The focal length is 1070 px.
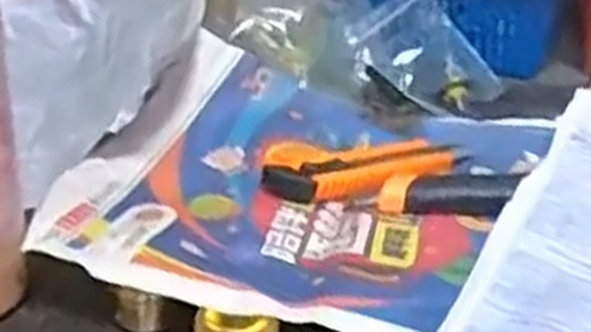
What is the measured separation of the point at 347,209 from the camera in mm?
656

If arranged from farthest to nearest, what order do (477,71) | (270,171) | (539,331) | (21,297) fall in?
(477,71)
(270,171)
(21,297)
(539,331)

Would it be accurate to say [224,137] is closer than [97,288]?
No

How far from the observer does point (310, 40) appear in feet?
2.848

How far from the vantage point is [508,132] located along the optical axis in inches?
28.78

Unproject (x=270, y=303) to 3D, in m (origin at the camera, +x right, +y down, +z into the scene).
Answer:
(-0.012, 0.069, 0.551)

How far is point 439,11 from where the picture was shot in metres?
0.867

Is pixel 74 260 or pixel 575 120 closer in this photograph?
pixel 74 260

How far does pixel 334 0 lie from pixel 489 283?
388 mm

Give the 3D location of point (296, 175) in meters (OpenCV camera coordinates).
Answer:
(0.001, 0.006, 0.656)

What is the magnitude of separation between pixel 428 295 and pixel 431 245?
5.9 cm

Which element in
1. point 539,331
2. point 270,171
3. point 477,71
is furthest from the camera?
point 477,71

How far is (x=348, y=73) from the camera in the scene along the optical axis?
87.1cm

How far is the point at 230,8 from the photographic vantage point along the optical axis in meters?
0.879

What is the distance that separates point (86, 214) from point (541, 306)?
0.259 m

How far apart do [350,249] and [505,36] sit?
0.345m

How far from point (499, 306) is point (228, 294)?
139 mm

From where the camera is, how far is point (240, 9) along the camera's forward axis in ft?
2.930

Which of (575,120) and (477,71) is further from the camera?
(477,71)

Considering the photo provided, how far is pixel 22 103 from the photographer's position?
810mm

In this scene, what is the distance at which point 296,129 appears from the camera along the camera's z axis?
75.9 centimetres

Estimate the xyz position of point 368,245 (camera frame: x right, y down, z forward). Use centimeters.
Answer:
(4.2, 4.6, 61.8)

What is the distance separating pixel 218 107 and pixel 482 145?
0.182m
